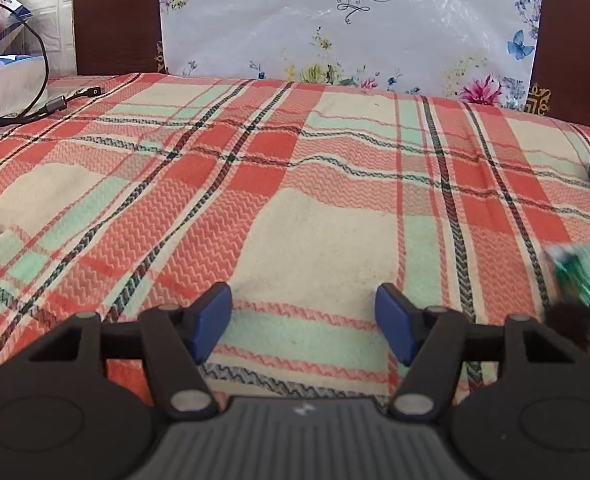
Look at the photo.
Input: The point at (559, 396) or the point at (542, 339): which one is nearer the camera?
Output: the point at (559, 396)
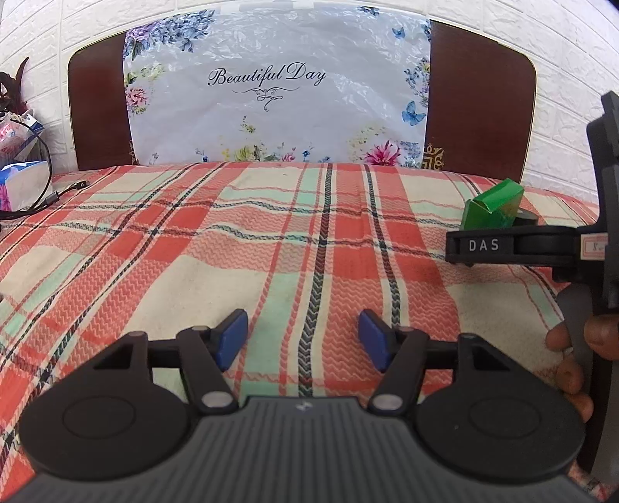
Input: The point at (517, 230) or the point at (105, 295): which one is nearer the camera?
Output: the point at (517, 230)
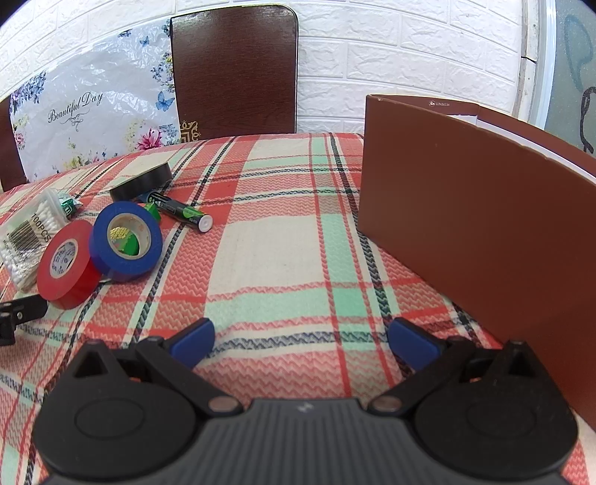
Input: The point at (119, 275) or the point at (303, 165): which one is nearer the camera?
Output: the point at (119, 275)
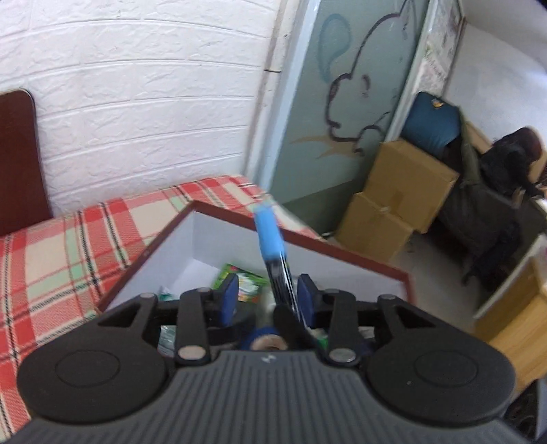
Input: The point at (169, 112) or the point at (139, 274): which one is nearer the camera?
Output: the point at (139, 274)
